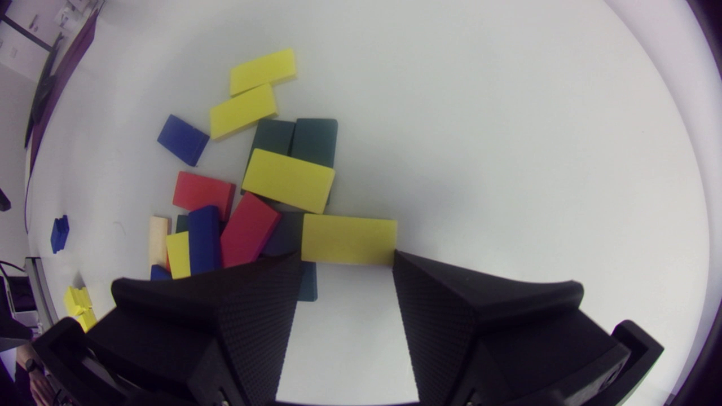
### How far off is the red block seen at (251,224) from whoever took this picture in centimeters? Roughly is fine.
11

